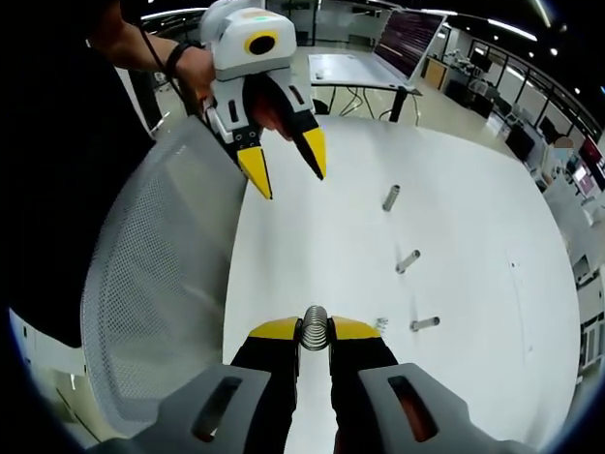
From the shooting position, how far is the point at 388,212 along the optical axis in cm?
34.2

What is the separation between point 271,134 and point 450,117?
3433 mm

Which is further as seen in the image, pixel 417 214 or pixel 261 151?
pixel 417 214

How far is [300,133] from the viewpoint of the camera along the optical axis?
171mm

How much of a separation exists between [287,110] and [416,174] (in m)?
0.354

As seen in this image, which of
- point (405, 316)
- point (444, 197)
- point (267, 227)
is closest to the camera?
point (405, 316)

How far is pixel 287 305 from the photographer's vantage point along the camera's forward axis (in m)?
0.260

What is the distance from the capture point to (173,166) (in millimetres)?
249

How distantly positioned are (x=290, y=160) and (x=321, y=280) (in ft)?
0.852

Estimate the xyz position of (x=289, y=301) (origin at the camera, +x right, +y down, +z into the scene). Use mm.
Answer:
(-17, 100, 263)

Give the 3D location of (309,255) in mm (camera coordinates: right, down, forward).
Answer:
(10, 41, 300)

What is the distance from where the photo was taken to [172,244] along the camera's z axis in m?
0.257

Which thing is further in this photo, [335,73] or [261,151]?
[335,73]

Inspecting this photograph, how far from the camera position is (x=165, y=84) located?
10.189ft

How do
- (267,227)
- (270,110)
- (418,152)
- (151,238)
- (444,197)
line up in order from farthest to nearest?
1. (418,152)
2. (444,197)
3. (267,227)
4. (151,238)
5. (270,110)

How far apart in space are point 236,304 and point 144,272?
0.138m

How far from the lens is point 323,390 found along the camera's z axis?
0.196 meters

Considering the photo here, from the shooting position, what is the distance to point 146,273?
21.1cm

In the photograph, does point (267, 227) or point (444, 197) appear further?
point (444, 197)

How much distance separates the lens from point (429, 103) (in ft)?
8.313

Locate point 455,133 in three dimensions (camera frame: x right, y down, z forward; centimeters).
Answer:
(208.6, -131.2, 201.7)

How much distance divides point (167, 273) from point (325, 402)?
27.7cm

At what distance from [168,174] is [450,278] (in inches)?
18.52
